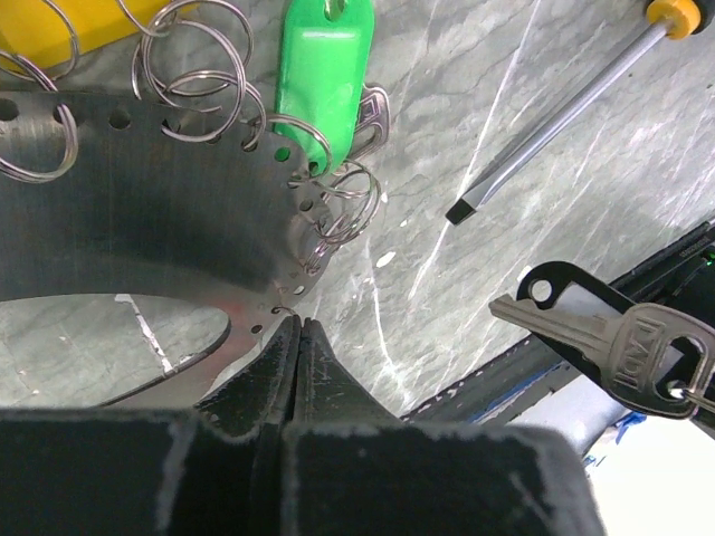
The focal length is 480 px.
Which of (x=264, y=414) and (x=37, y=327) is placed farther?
(x=37, y=327)

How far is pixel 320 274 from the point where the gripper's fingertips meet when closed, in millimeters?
20

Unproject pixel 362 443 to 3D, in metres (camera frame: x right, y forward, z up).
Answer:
(0.000, 0.033, -0.012)

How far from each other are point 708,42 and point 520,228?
11.3 centimetres

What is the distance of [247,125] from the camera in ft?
0.368

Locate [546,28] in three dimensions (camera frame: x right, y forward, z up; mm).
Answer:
(59, 156, 76)

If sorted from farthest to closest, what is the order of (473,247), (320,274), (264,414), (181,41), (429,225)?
1. (473,247)
2. (429,225)
3. (320,274)
4. (181,41)
5. (264,414)

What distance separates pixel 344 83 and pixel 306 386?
0.073 metres

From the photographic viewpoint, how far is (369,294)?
0.616 feet

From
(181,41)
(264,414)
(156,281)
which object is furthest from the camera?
(156,281)

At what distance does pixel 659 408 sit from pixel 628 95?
5.75 inches

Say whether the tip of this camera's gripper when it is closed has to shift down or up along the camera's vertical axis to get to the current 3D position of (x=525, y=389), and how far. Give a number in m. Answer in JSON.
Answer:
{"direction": "down", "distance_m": 0.073}

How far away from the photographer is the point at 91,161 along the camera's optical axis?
0.096m

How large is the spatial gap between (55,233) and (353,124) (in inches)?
3.04

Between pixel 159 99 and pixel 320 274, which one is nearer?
pixel 159 99

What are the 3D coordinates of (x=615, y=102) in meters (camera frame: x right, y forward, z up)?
(0.106, 0.205, 0.068)

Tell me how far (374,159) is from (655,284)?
1.033 ft

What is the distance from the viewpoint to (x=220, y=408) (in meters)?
0.078

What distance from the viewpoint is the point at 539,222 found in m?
0.231

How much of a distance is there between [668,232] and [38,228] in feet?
1.250

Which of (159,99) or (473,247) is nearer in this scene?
(159,99)

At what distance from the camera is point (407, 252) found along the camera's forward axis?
0.609ft

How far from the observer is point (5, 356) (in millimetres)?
114

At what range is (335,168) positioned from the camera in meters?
0.135

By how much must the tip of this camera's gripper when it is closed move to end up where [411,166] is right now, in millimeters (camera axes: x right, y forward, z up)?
(34, 10, 51)

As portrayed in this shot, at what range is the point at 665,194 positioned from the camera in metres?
0.302

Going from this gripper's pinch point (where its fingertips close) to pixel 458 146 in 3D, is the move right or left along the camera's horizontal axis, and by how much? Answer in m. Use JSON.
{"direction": "right", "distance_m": 0.050}
